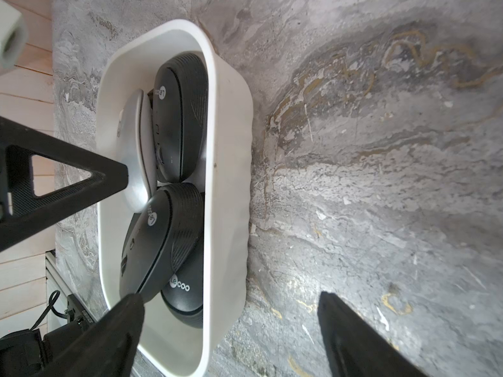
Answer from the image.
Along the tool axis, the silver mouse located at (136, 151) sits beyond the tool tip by 10.3 cm.
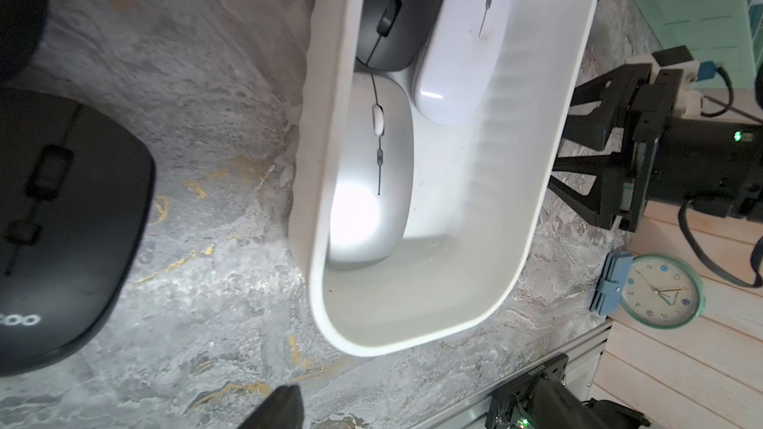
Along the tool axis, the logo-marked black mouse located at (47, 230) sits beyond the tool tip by 2.9 cm.
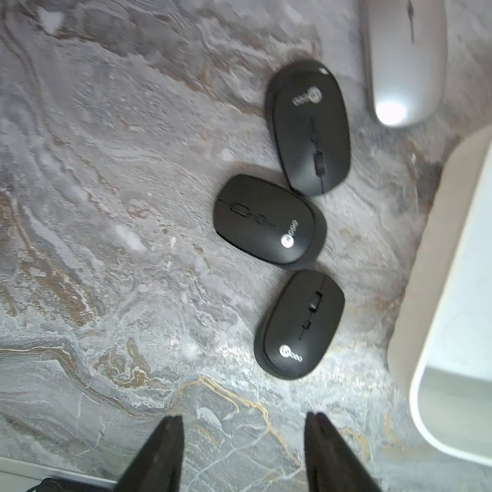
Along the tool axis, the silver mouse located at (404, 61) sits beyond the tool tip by 19.0 cm.
